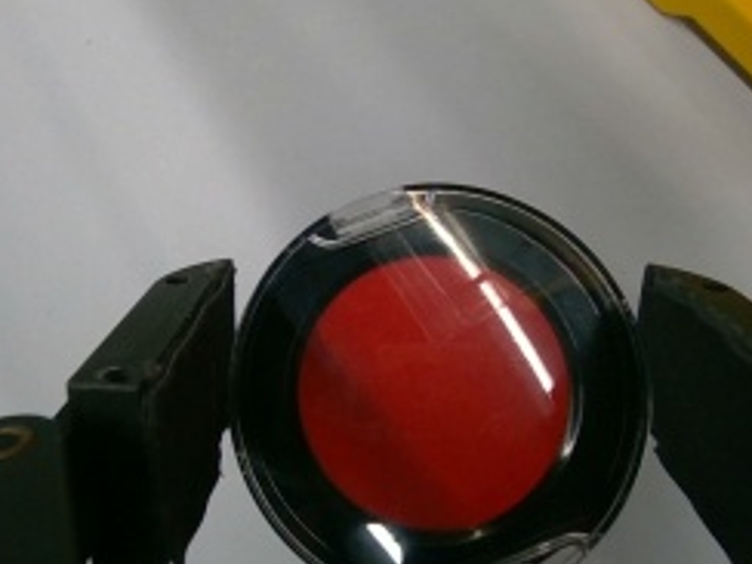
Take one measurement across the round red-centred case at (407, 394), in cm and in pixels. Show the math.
Actual size ≈ 5.1 cm
Edge pixels: (236, 383), (645, 410)
Apparent size = sqrt((645 - 236)^2 + (410 - 383)^2) = 410 px
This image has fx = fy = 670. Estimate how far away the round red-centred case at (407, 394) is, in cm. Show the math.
Depth = focal length * actual size / apparent size = 670 * 5.1 / 410 = 8.3 cm
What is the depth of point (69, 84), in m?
0.212
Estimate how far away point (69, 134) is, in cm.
20.7
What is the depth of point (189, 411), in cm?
7.5
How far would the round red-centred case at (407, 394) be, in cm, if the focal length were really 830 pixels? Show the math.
Depth = focal length * actual size / apparent size = 830 * 5.1 / 410 = 10.3 cm
